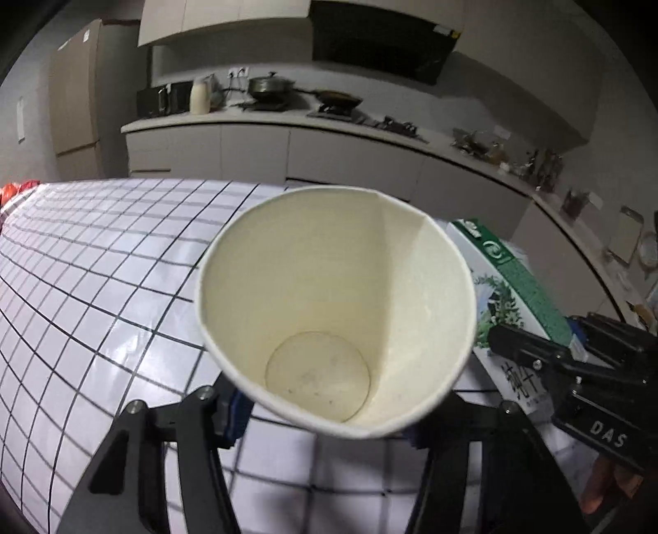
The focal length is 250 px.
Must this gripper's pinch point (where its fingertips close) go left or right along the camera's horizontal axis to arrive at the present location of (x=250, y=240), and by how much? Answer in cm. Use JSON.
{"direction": "left", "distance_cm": 2.4}

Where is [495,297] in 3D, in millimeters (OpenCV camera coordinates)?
(121, 11, 144)

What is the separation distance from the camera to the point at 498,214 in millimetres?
1347

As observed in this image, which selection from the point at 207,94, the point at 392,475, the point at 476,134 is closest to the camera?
the point at 392,475

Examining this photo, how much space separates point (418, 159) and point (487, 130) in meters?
0.914

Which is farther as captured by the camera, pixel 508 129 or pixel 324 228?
pixel 508 129

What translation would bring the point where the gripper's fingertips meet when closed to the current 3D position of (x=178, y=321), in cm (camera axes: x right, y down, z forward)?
(-11.6, -0.1, 5.1)

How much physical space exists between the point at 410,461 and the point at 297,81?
2016 millimetres

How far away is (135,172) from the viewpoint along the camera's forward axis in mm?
1432

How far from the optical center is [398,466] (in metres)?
0.126

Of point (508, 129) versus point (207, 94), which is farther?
point (508, 129)

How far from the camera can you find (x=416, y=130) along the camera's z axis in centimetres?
144.5

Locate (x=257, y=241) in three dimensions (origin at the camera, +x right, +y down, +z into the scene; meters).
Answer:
(-0.022, -0.014, 0.086)

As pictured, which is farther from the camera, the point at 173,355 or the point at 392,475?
the point at 173,355

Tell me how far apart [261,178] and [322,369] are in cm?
153.6

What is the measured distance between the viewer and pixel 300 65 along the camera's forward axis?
50.88 inches

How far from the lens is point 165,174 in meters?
1.448

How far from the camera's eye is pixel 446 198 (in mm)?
1366

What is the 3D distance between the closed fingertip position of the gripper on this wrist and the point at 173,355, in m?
0.116

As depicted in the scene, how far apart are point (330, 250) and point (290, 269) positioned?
18 millimetres

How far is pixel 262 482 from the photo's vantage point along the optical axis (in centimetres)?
11.1

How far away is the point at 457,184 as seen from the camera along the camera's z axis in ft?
4.206

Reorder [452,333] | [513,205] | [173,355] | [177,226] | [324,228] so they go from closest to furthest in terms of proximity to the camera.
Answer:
[452,333] → [324,228] → [173,355] → [177,226] → [513,205]

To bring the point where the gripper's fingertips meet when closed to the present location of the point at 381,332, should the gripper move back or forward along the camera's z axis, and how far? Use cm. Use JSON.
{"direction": "back", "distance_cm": 2.0}

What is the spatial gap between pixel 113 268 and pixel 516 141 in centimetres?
245.2

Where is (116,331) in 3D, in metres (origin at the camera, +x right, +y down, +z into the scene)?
(-0.175, 0.043, 0.161)
